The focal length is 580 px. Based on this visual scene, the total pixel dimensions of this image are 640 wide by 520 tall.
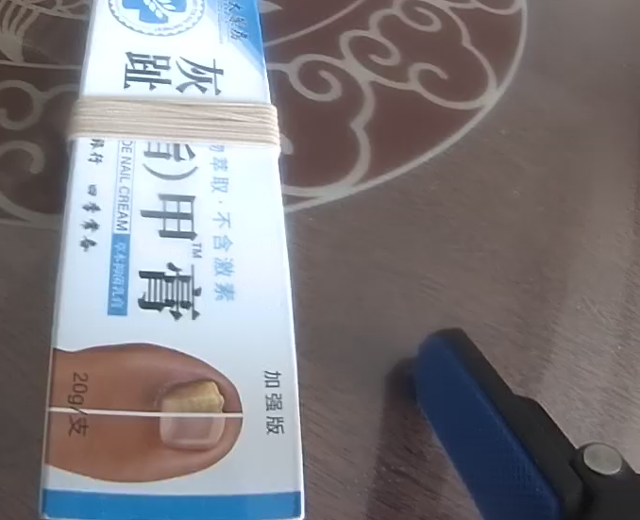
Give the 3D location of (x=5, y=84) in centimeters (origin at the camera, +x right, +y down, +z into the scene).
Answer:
(-8.2, -4.6, 13.1)

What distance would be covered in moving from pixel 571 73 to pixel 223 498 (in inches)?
6.83

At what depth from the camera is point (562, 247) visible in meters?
0.146

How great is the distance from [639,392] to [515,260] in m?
0.050

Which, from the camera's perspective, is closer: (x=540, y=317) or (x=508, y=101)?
(x=540, y=317)

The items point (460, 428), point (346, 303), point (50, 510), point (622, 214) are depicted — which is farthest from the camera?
point (622, 214)

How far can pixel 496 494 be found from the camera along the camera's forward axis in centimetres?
8.5

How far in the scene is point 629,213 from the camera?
0.158 meters

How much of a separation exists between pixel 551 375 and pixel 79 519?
0.341 ft

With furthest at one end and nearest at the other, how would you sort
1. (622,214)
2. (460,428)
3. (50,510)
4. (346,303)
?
(622,214)
(346,303)
(460,428)
(50,510)

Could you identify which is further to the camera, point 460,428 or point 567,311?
point 567,311

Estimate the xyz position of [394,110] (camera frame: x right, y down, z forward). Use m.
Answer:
(0.021, -0.040, 0.155)

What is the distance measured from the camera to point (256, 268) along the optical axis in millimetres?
103

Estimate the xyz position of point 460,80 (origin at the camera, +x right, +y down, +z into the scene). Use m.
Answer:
(0.044, -0.052, 0.167)

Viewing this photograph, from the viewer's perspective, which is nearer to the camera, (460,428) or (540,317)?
(460,428)

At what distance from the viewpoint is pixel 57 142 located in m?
0.127

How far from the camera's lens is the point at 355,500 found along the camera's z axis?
0.352 feet

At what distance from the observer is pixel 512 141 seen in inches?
6.29

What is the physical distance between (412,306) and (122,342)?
0.214ft

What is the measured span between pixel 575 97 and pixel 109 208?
15.3 centimetres

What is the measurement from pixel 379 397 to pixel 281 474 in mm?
36

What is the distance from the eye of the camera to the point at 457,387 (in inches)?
4.01

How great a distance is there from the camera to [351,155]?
144 millimetres
